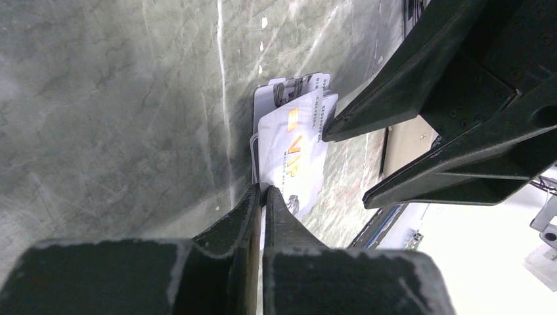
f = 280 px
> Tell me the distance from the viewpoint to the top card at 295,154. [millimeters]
158 millimeters.
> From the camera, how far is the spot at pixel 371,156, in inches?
12 inches.
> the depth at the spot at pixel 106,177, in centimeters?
10 centimeters.
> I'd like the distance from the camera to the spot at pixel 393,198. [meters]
0.14 meters.
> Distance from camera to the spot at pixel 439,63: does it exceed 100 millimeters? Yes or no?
Yes.
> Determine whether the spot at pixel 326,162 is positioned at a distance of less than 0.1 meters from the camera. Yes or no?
No.
